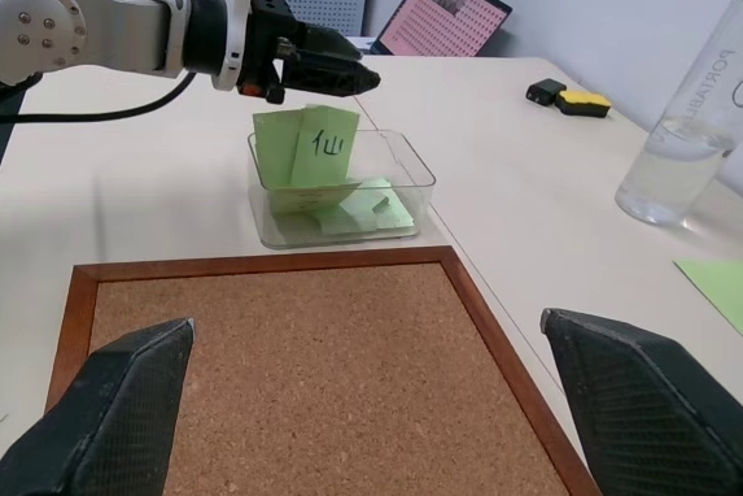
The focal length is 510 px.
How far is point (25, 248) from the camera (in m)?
0.377
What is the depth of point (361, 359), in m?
0.329
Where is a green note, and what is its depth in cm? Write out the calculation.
Pixel: (330, 129)
Endpoints: (297, 144), (351, 153)
Size in pixels = sqrt((351 - 297)^2 + (153 - 144)^2) = 55 px
Physical size: about 4.9 cm
Distance = focal length * physical size / size in pixels = 510 * 4.9 / 55 = 45.4 cm
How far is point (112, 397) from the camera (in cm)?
6.6
